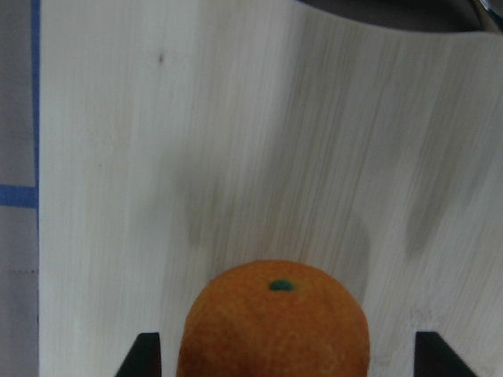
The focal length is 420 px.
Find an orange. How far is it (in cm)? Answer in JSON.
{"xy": [276, 336], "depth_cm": 13.2}
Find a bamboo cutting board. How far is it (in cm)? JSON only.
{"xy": [228, 125], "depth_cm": 16.3}
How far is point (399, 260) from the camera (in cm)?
18.8
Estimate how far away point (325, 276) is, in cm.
17.2
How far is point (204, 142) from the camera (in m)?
0.165
